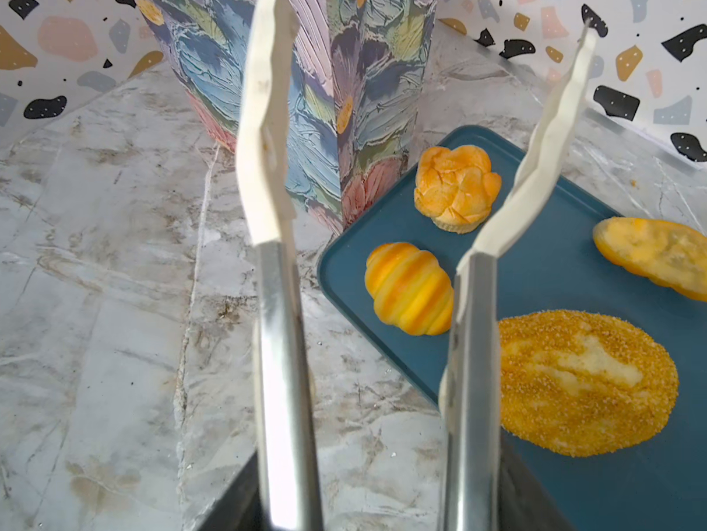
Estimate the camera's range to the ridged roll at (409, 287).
That's 0.321 m.
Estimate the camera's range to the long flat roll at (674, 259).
That's 0.334 m.
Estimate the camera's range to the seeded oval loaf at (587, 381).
That's 0.267 m.
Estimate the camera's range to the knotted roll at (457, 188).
That's 0.360 m.
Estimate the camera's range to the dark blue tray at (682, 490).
That's 0.293 m.
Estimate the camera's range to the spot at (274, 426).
That's 0.076 m.
